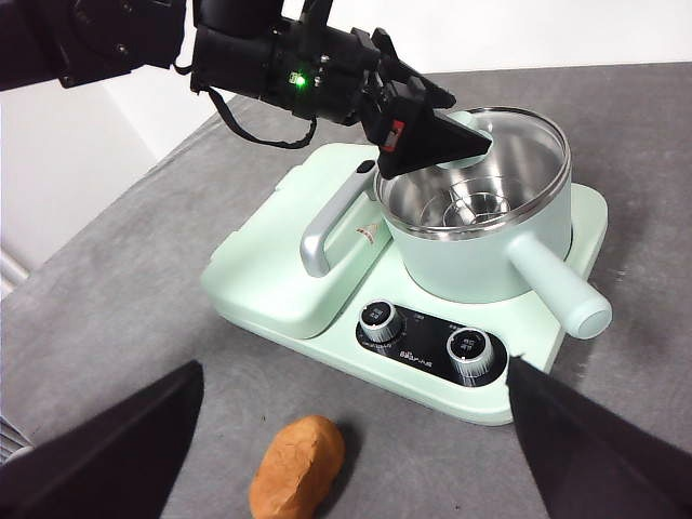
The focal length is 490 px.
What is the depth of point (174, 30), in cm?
30.5
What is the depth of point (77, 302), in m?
0.72
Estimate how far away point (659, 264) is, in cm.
44.5
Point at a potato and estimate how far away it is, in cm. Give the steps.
Location: (301, 464)
Opposite edges: (264, 455), (329, 487)
Apparent span = √((329 - 264)² + (487 - 455)²) = 72 px
Actual span ≈ 5.8 cm
Distance from the camera = focal length · actual span / apparent span = 490 · 5.8 / 72 = 39.5 cm
